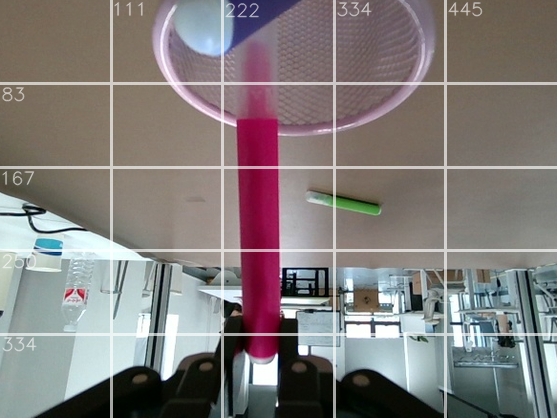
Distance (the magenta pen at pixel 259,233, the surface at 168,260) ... 107.2cm
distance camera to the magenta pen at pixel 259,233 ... 13.1cm
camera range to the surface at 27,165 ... 46.3cm
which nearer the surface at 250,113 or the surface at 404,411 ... the surface at 404,411
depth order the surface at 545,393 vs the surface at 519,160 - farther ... the surface at 545,393
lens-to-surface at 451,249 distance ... 87.2cm
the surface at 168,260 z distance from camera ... 114.1cm
